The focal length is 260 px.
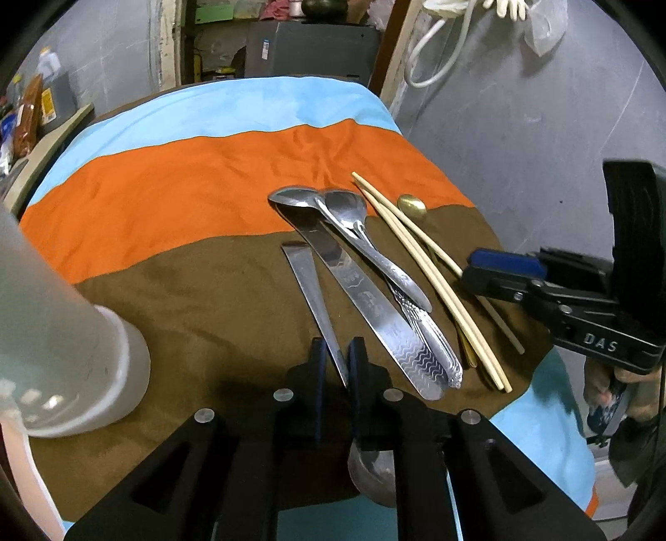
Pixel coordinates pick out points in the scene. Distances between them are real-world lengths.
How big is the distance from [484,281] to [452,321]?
3.2cm

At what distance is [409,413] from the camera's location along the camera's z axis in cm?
6.7

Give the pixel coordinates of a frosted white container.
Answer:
(63, 333)

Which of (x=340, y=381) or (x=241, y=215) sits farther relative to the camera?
(x=241, y=215)

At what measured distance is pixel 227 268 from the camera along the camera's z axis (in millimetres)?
136

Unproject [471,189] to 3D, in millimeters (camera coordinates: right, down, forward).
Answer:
(441, -293, 701)

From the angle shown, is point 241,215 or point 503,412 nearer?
point 503,412

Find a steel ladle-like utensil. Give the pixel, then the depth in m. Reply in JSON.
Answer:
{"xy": [366, 300], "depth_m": 0.141}

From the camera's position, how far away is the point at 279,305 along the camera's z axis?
130 millimetres

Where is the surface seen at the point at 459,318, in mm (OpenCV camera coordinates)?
(74, 22, 137)

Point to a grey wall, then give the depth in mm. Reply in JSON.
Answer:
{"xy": [520, 137], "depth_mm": 472}

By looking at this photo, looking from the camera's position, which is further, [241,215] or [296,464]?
[241,215]

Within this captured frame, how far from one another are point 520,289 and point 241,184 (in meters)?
0.204

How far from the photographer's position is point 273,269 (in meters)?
0.141

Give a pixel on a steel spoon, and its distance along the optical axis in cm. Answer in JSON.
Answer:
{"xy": [316, 300], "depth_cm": 13.5}

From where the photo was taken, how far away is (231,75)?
1148 millimetres

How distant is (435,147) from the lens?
77.5 cm

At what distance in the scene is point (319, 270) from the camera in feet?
0.479

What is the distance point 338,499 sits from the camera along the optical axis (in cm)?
8.1

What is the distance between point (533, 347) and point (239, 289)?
209 mm

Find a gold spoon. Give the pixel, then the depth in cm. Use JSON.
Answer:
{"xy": [412, 206], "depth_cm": 19.6}

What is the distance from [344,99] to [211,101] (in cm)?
18.1
